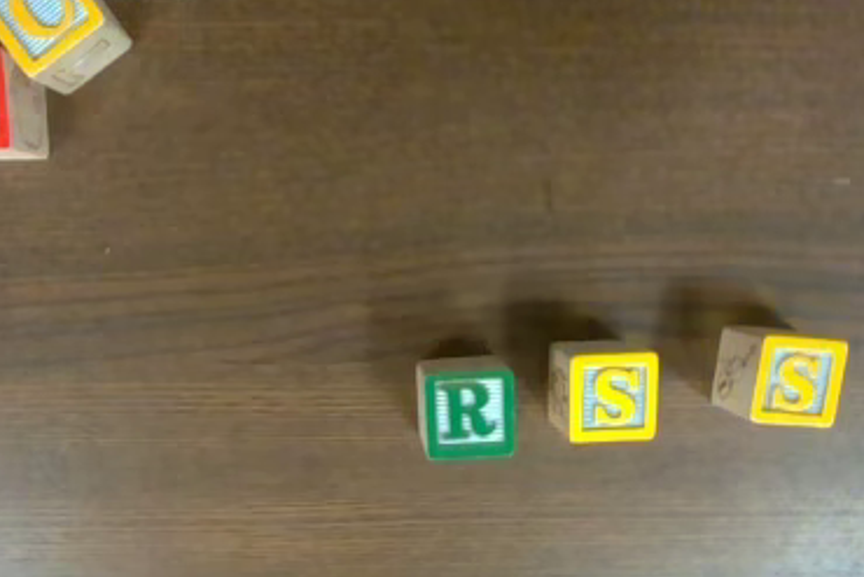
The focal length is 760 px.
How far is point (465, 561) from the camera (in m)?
0.30
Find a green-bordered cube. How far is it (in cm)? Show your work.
Position in the image: (465, 386)
Edges: (467, 358), (467, 459)
Size in pixels = 459 − 358 = 101 px
Physical size ≈ 3.4 cm
Distance = focal length × physical size / size in pixels = 760 × 3.4 / 101 = 25.6 cm
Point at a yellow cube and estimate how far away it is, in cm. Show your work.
Position in the image: (778, 377)
Edges: (772, 423), (785, 335)
Size in pixels = √((785 − 772)² + (423 − 335)²) = 89 px
Physical size ≈ 3.0 cm
Distance = focal length × physical size / size in pixels = 760 × 3.0 / 89 = 25.6 cm
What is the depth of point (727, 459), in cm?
29.5
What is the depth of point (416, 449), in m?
0.29
